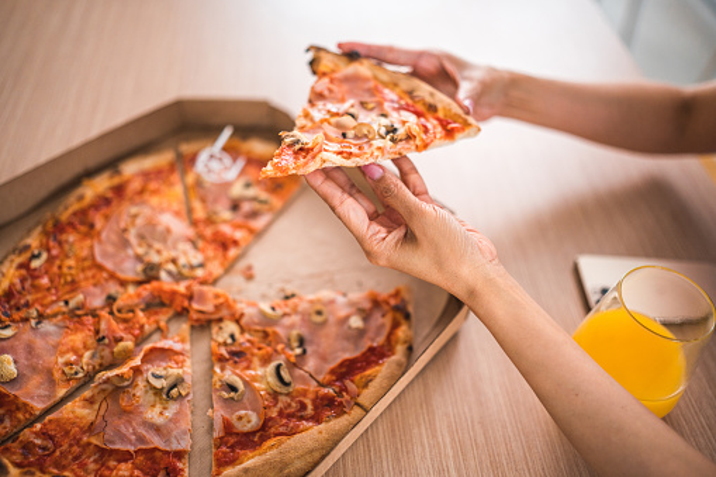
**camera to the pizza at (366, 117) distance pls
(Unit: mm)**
Roughly 588 millimetres

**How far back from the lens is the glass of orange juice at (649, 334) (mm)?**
Roughly 453 millimetres

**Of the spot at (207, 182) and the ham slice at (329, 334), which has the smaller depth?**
The ham slice at (329, 334)

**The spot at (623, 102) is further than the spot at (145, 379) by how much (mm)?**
Roughly 132 millimetres

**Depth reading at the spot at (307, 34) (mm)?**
Roughly 809 millimetres

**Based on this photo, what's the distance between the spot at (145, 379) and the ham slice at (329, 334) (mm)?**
Roughly 144 millimetres

